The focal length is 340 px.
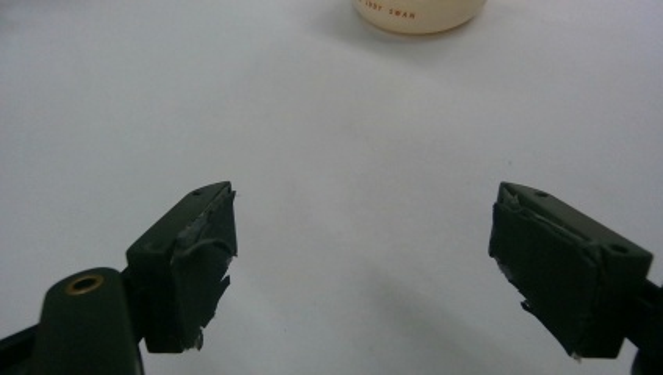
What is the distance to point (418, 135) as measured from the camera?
0.19 meters

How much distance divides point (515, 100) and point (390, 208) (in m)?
0.10

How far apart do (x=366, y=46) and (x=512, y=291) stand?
0.18m

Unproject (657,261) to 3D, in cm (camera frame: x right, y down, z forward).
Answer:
(13.8, 3.2, 14.3)

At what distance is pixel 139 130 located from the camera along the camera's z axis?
217 mm

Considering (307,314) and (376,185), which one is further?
(376,185)

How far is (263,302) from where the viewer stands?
14.9cm

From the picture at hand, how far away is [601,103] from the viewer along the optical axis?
0.19m

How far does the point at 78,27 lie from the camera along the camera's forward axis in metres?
0.30

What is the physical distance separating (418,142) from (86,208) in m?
0.19

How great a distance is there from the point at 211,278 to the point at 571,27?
0.28 m

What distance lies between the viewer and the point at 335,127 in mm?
201

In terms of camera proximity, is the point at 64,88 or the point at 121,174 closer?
the point at 121,174

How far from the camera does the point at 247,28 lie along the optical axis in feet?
0.89

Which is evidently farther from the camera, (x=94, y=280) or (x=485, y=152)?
(x=485, y=152)

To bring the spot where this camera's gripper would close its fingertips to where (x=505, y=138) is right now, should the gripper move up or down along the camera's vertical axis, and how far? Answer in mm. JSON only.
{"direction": "up", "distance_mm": 33}

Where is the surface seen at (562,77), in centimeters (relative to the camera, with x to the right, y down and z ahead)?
(14.1, -6.7, 20.6)

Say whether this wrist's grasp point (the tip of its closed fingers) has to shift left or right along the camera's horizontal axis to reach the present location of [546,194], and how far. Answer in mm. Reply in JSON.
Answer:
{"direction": "right", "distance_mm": 46}

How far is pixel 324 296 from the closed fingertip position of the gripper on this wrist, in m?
0.06

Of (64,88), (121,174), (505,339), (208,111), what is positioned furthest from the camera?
(64,88)

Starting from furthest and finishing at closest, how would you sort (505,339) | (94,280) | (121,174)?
(121,174) → (505,339) → (94,280)

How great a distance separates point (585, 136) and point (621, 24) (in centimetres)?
11.4

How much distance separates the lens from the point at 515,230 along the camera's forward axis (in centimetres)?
8.5

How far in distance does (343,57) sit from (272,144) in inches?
3.45

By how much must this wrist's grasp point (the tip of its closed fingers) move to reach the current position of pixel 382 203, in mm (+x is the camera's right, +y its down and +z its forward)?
(17, 2, 57)

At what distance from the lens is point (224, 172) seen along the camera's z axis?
7.53 inches

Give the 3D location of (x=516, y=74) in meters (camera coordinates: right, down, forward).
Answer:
(0.116, -0.071, 0.211)
